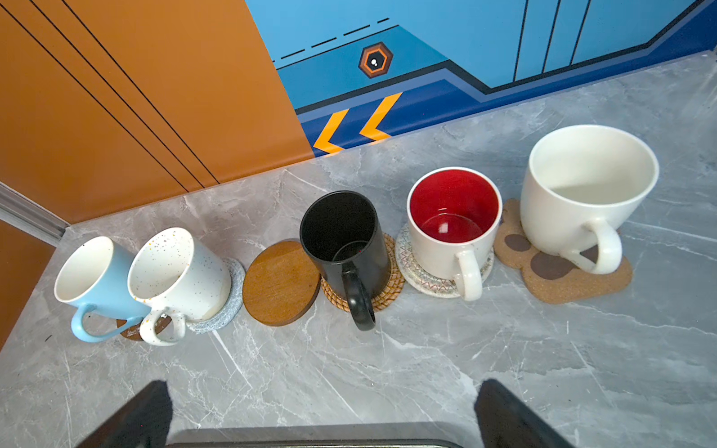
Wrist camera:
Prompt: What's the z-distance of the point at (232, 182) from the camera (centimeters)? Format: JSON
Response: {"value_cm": 53.5}

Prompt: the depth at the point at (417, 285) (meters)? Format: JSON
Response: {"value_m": 0.347}

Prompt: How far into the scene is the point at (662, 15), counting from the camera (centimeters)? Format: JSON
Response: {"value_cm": 42.4}

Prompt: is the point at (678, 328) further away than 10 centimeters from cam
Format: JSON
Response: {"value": true}

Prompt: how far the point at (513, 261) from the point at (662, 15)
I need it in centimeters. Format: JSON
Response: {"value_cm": 36.6}

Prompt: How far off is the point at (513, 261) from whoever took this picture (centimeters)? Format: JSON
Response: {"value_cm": 34.2}

